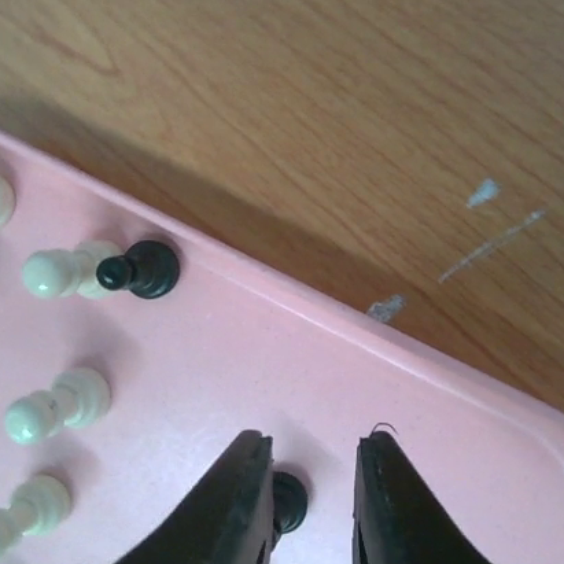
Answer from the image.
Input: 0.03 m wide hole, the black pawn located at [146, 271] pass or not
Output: Yes
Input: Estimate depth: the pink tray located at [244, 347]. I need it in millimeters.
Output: 143 mm
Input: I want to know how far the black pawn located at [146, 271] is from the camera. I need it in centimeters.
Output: 13.4 cm
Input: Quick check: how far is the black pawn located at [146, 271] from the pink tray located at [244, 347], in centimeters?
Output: 3.2 cm
